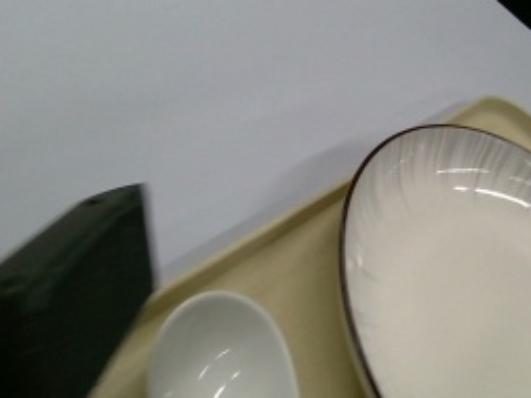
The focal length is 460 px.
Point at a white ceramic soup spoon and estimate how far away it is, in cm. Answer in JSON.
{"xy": [226, 375], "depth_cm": 13.0}
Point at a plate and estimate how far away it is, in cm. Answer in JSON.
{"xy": [494, 291], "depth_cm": 21.6}
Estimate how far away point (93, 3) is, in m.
0.22
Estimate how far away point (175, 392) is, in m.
0.12
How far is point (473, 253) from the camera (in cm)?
22.3
